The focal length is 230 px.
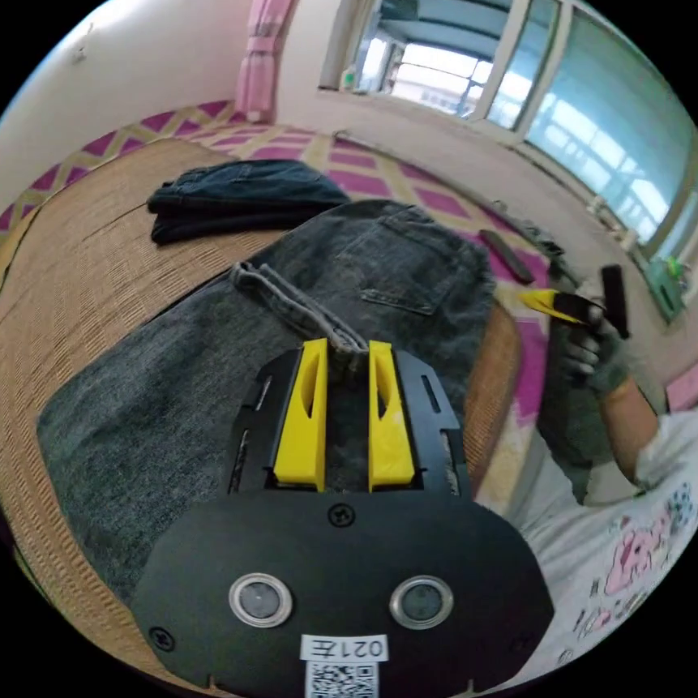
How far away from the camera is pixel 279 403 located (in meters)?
0.084

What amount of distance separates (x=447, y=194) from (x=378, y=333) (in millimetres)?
637

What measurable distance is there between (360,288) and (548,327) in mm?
373

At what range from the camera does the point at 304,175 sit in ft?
1.029

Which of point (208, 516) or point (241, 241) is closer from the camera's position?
point (208, 516)

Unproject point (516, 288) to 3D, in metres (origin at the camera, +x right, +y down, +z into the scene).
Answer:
(0.322, -0.114, 0.359)

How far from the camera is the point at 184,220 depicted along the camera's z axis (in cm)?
23.2

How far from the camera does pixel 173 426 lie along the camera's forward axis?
0.451 feet

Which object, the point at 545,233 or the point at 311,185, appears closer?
the point at 311,185

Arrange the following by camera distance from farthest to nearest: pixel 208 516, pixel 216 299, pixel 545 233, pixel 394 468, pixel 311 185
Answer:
pixel 545 233 → pixel 311 185 → pixel 216 299 → pixel 394 468 → pixel 208 516

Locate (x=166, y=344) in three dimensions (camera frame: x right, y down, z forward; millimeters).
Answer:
(-153, -2, 156)

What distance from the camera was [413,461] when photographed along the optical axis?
6.6 cm

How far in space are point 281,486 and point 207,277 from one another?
0.239m

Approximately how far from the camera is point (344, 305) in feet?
0.708

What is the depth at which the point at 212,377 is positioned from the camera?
16.4 cm

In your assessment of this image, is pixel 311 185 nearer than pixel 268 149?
Yes

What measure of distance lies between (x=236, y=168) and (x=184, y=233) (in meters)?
0.183

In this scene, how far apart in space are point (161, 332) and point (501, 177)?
3.130ft

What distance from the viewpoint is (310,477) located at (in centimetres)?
6.2

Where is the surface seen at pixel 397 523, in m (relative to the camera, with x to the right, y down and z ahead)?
(0.012, 0.042, 0.045)

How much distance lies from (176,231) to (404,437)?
35.0 centimetres

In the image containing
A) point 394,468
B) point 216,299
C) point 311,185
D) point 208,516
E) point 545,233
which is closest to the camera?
point 208,516

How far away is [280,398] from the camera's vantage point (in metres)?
0.086
